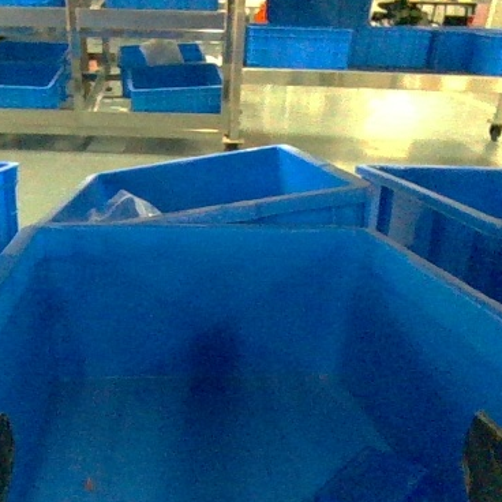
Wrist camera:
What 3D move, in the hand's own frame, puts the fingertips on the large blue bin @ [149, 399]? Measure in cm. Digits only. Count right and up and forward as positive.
[-4.6, -26.5, 34.3]

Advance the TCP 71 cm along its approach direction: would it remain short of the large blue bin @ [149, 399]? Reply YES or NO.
NO

